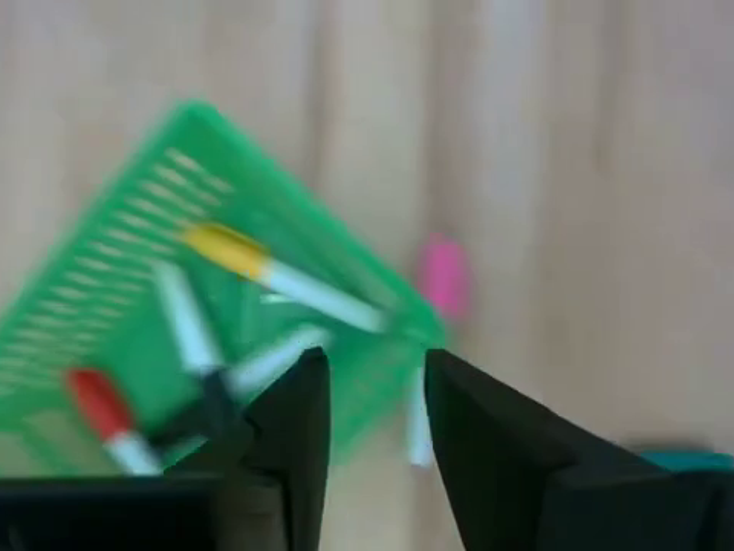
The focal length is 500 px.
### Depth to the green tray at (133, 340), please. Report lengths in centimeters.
Around 20 cm

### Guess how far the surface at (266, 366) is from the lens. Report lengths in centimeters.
Around 19 cm

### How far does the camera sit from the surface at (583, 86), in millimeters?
Around 198 mm

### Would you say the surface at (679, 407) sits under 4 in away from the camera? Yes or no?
No

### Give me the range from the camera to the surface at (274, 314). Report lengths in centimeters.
Around 20 cm

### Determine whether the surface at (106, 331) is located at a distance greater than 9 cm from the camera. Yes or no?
Yes

